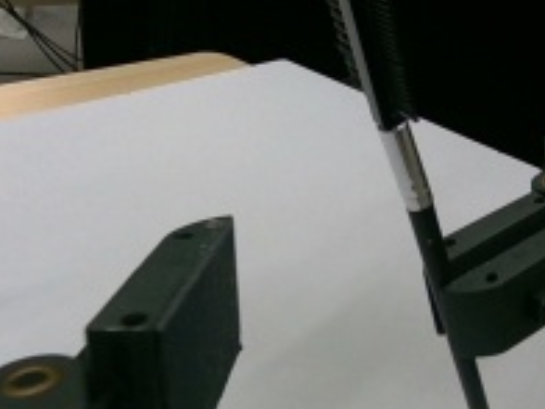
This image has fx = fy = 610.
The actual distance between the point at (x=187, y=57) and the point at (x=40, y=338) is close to 0.437 m.
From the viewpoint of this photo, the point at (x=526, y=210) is 0.145 m away.
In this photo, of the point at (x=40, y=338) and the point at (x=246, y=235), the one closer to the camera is the point at (x=40, y=338).
